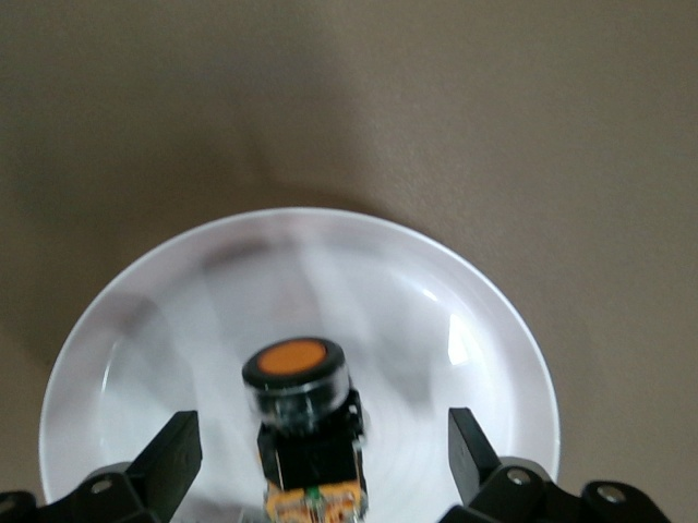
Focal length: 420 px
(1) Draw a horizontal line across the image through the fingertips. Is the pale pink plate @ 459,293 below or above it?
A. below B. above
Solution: B.
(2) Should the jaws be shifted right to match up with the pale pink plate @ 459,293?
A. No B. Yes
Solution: B.
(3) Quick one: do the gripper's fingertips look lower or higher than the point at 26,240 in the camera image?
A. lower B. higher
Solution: A.
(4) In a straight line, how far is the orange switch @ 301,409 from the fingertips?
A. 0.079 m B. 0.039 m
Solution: B.
